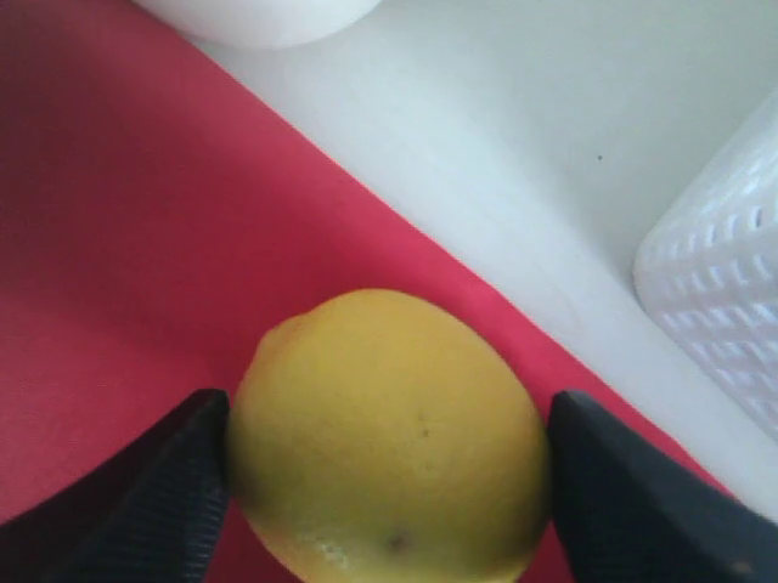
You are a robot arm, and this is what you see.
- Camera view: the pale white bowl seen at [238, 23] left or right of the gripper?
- left
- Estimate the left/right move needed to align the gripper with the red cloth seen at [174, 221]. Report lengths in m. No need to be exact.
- left 0.05 m
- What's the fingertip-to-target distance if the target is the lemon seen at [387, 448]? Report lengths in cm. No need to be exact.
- ~2 cm
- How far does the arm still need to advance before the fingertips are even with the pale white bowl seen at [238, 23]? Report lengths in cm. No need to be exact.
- ~5 cm
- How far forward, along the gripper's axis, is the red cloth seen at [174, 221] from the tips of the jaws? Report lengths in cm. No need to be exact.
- ~4 cm
